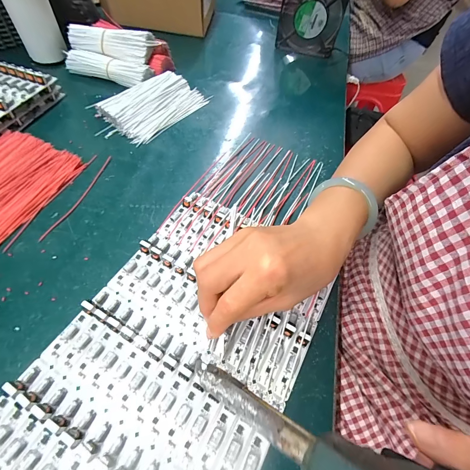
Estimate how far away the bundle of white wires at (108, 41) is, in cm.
45.8
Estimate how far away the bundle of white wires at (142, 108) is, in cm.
42.3
